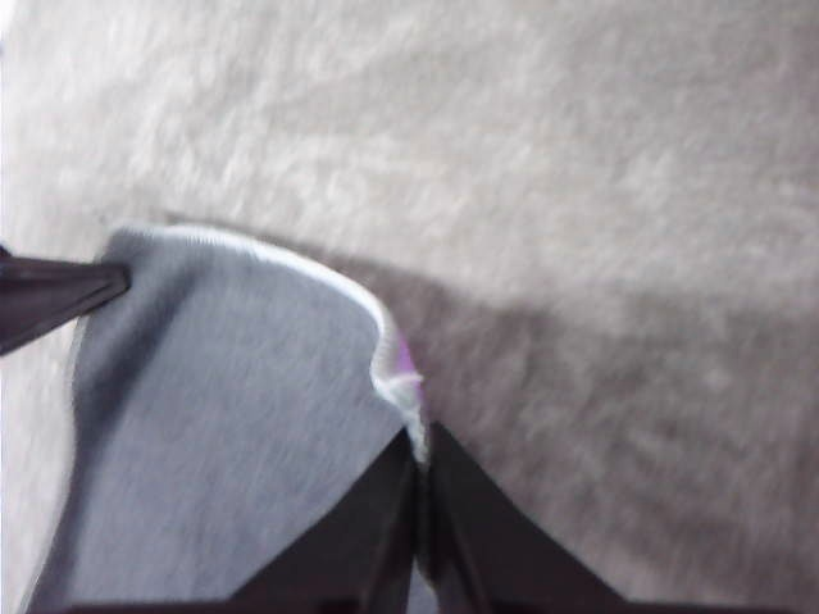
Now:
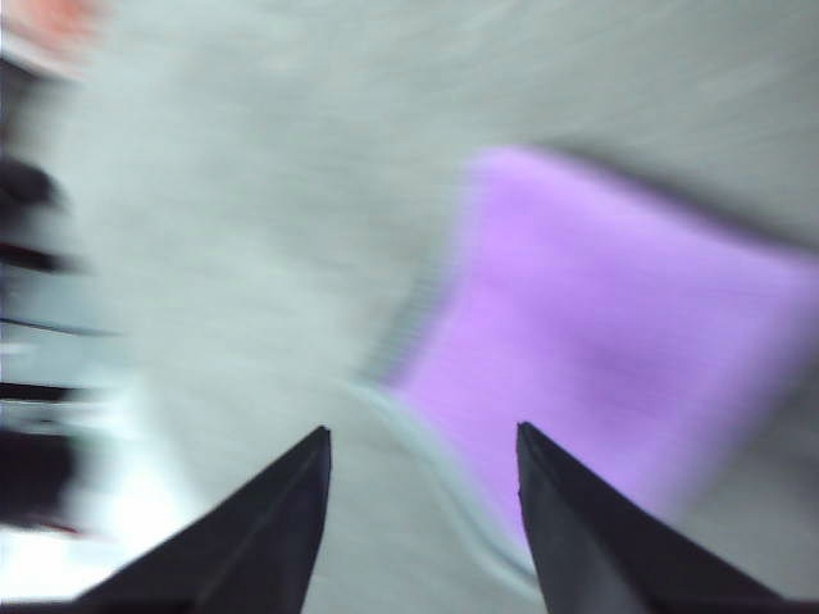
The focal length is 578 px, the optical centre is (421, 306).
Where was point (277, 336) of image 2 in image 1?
out of view
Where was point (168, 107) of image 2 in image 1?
out of view
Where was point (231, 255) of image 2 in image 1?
out of view
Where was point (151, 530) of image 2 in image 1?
out of view
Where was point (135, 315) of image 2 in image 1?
out of view
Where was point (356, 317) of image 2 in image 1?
out of view
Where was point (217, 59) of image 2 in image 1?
out of view
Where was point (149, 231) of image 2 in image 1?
out of view
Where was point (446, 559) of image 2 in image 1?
out of view
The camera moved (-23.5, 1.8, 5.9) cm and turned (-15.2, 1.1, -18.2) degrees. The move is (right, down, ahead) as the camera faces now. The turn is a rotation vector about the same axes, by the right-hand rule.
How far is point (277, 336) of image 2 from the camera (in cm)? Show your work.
In image 1: out of view, so can't triangulate
Estimated depth ≈ 30.7 cm
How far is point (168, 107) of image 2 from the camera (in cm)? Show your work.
In image 1: out of view, so can't triangulate
Estimated depth ≈ 42.9 cm
